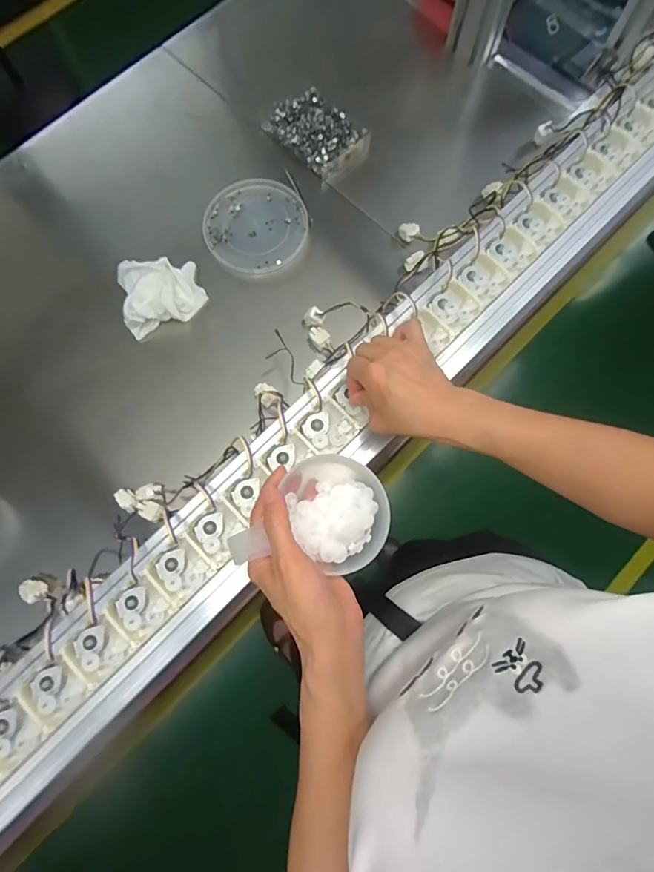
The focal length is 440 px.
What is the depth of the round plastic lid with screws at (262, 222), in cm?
69.5
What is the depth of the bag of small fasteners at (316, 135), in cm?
73.1
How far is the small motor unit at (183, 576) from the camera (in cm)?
43.7
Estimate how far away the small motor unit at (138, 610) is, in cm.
42.9
